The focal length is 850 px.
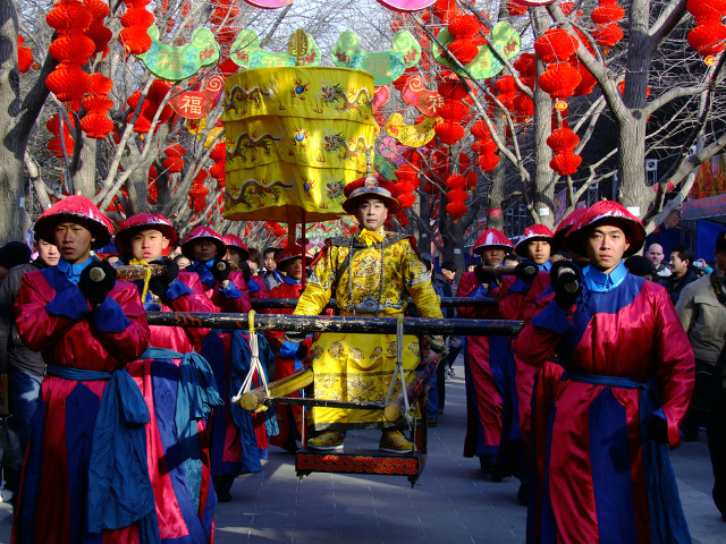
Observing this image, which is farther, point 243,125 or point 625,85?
point 625,85

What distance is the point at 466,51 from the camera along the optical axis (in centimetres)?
1314

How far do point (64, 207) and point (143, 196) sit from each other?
11946 millimetres

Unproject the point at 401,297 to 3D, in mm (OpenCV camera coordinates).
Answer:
(256, 172, 5750)

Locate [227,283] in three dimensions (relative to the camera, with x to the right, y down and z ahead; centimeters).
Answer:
(-108, 9, 678)

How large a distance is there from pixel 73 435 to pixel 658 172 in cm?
2394

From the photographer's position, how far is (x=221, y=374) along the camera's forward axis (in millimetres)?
6965

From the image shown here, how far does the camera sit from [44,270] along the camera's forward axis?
4223 mm

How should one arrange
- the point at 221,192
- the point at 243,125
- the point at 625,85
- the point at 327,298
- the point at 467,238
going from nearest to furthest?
the point at 327,298 → the point at 243,125 → the point at 625,85 → the point at 221,192 → the point at 467,238

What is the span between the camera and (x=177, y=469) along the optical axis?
497cm

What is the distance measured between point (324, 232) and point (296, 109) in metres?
48.9

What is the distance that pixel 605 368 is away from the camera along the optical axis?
12.4 feet

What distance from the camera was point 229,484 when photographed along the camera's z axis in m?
6.96

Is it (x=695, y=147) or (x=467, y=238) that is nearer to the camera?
(x=695, y=147)

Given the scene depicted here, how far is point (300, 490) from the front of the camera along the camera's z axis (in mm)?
7238

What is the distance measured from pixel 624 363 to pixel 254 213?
4.61 m

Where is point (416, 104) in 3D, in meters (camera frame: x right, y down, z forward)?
(1.08, -3.37, 17.17)

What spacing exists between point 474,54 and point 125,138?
17.9 feet

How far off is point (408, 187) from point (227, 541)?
17.8m

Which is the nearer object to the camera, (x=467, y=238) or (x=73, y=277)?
(x=73, y=277)

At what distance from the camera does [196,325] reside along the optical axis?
447 centimetres

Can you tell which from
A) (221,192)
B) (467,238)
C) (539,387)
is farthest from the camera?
(467,238)

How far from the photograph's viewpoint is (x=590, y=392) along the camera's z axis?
12.4ft
